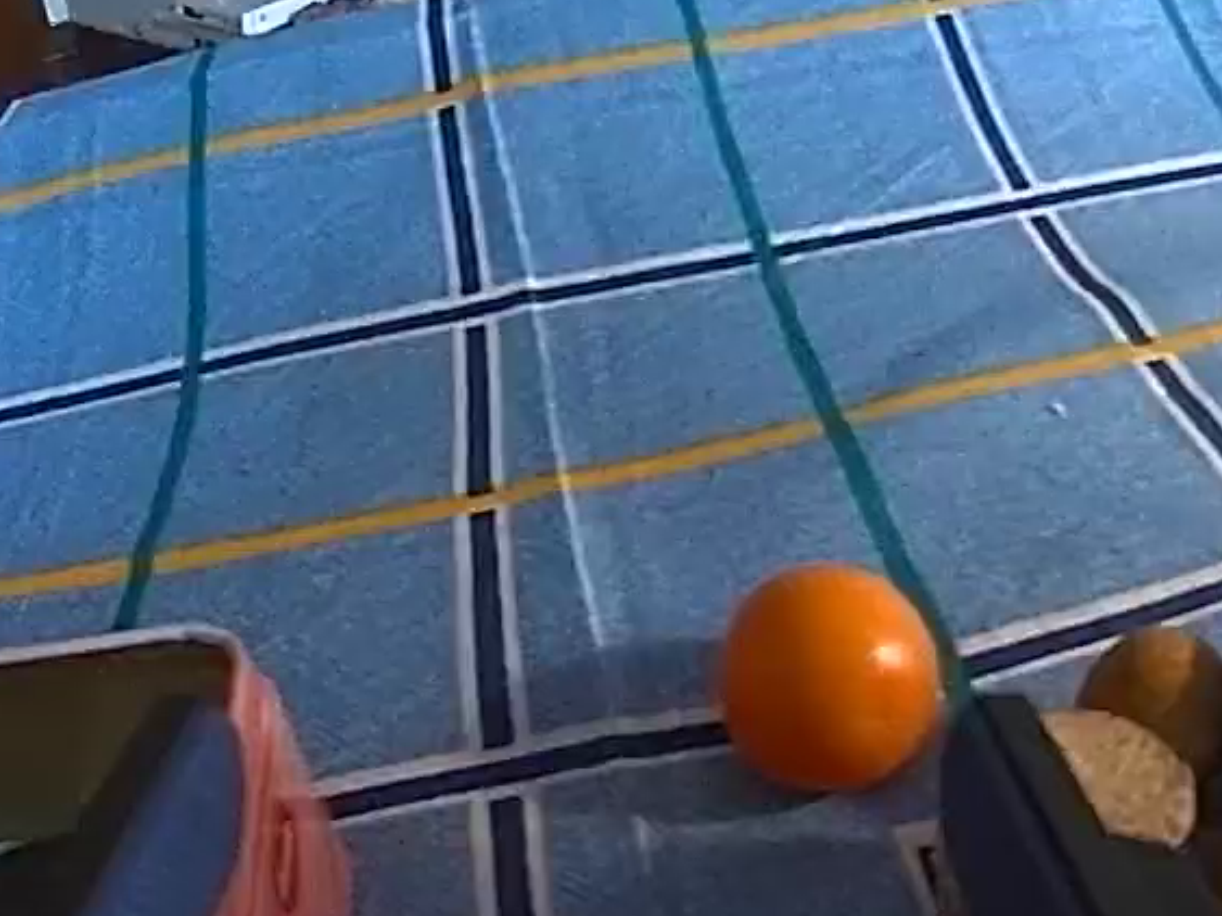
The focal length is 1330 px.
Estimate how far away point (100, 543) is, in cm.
29.3
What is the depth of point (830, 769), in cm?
19.1
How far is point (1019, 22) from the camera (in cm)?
38.8
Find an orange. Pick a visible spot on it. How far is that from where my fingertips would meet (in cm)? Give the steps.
Where the fingertips would meet: at (583, 724), depth ≈ 13.1 cm
Orange: at (821, 660), depth ≈ 19.1 cm
Forward = object depth - fingertip depth = 19.1 - 13.1 = 6.0 cm
Right of the fingertips ≈ 3.5 cm
Down from the fingertips ≈ 0.7 cm
Straight-line distance = sqrt(forward^2 + right^2 + down^2) = sqrt(6.0^2 + 3.5^2 + 0.7^2) = 7.0 cm
